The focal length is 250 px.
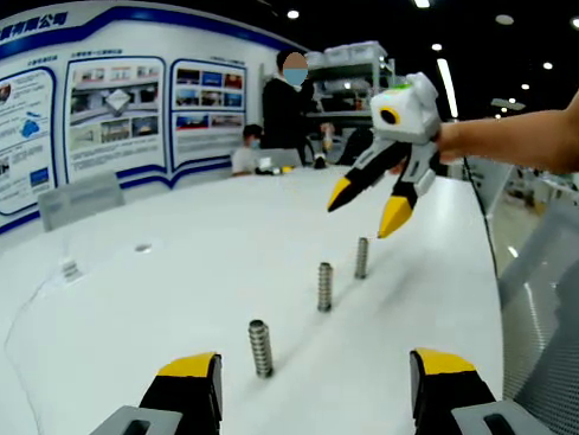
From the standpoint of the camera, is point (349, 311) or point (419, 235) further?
point (419, 235)

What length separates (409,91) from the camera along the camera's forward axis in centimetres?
24.1

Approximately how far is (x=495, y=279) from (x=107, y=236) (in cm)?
84.5

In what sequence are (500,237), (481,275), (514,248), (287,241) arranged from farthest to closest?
(500,237) → (514,248) → (287,241) → (481,275)

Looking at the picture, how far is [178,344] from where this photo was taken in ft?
0.713

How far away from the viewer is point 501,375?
13.6 cm

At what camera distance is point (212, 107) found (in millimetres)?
2353

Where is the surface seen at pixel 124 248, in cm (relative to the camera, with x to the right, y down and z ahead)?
(-35.8, 5.8, 45.7)

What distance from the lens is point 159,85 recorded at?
183.3 centimetres

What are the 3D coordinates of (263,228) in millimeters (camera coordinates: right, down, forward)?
(-57, 23, 547)

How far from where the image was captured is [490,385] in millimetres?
130

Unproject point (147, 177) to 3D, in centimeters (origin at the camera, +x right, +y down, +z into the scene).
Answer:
(-127.6, -37.9, 198.1)

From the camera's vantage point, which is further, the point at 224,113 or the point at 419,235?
the point at 224,113

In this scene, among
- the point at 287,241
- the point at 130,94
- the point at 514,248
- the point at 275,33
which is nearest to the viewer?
the point at 287,241

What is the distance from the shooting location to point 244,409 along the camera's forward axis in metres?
0.150

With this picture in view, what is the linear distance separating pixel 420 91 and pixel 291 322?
29.7 centimetres

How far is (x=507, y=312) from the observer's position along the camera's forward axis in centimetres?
24.1

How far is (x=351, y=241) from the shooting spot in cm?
45.9

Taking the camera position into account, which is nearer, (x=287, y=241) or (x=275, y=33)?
(x=287, y=241)

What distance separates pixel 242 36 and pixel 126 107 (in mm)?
1594

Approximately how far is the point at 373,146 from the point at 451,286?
0.747ft

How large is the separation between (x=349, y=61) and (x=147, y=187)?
2293 millimetres

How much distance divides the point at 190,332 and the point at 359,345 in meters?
0.178
